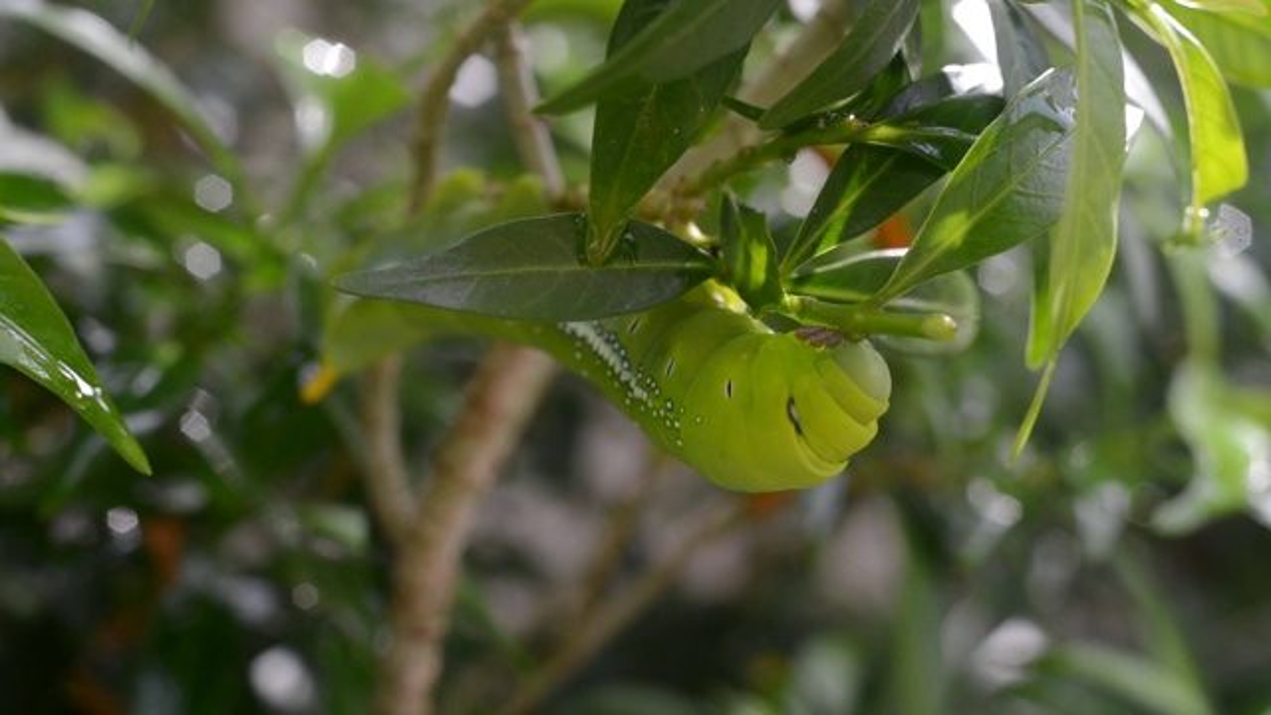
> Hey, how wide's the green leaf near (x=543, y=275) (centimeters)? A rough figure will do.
1 cm.
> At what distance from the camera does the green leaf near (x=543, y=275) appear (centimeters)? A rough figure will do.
19 cm.
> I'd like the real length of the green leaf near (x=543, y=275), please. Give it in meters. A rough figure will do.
0.03 m.
